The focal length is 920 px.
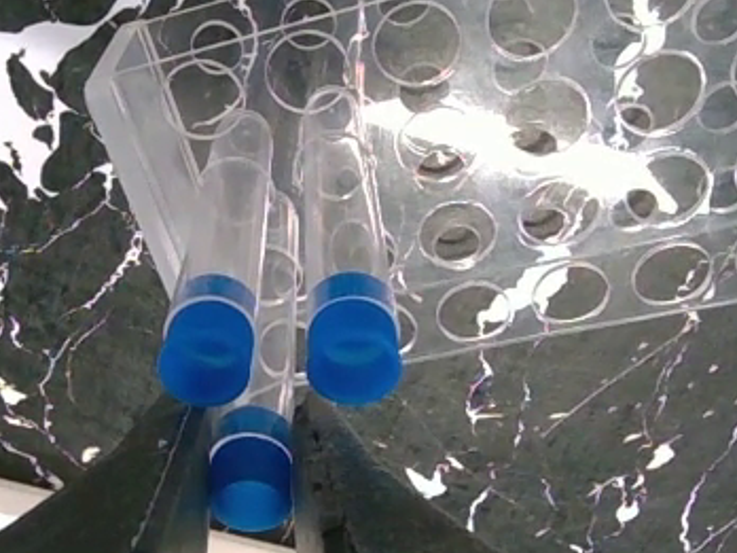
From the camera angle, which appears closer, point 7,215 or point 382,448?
point 7,215

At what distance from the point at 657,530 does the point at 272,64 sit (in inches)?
6.91

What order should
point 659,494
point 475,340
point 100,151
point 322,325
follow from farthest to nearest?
point 659,494 → point 475,340 → point 100,151 → point 322,325

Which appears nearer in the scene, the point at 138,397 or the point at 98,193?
the point at 98,193

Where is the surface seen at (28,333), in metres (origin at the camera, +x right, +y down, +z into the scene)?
(-0.086, 0.014, 0.224)

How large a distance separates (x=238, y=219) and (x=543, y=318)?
97mm

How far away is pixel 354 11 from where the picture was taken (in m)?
0.178

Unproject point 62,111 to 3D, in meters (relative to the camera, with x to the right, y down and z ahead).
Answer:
(-0.066, -0.036, 0.192)

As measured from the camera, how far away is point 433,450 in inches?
9.80

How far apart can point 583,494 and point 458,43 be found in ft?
0.450

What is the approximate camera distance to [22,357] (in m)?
0.228

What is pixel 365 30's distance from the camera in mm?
180

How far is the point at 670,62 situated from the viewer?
0.187 meters

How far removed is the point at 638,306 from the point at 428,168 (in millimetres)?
66

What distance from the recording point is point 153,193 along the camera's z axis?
0.172 meters

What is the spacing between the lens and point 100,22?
182 mm

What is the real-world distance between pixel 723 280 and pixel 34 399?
0.174 metres

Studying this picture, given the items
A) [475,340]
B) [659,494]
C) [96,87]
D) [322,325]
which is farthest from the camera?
[659,494]

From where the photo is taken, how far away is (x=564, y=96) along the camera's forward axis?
0.190 metres

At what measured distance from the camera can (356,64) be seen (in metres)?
0.182

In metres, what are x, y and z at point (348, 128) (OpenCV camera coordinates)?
(-0.004, -0.029, 0.181)

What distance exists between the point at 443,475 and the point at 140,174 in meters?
0.128

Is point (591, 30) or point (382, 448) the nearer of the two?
point (591, 30)
